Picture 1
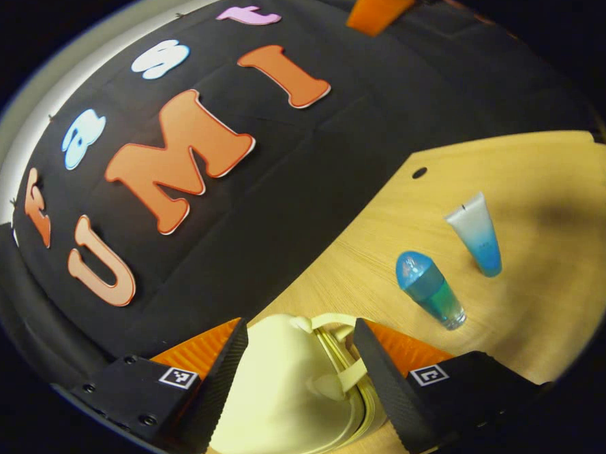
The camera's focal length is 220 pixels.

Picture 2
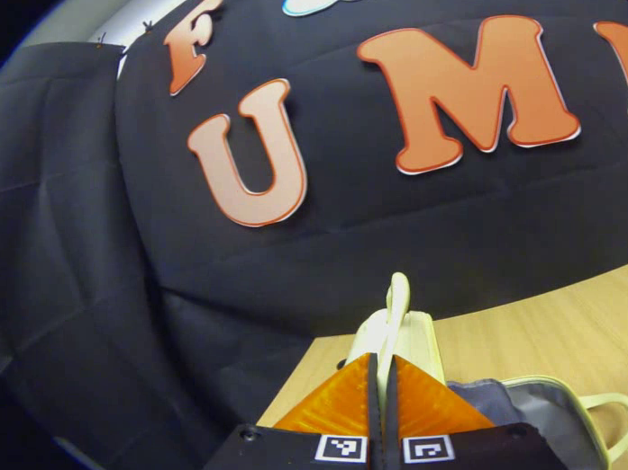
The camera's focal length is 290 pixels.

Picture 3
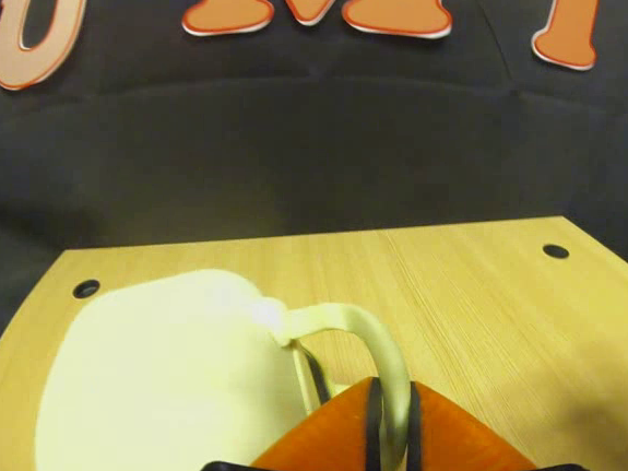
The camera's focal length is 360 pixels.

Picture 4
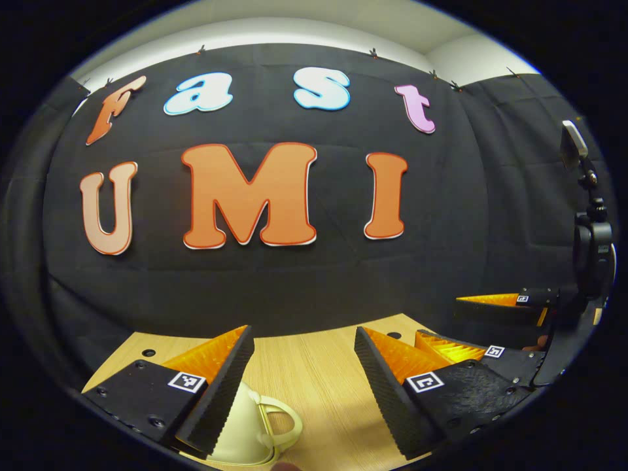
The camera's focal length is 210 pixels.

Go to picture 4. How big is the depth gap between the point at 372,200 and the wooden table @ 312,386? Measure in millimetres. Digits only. 274
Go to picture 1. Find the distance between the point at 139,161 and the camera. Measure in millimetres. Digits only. 479
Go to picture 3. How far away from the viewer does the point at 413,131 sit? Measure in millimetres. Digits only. 543
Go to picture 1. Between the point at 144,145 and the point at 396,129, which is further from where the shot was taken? point at 396,129
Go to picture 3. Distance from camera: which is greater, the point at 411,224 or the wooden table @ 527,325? point at 411,224
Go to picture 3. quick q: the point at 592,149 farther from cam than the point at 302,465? yes
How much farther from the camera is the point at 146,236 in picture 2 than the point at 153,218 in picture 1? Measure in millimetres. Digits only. 279
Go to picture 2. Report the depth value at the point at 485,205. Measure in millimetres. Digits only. 506
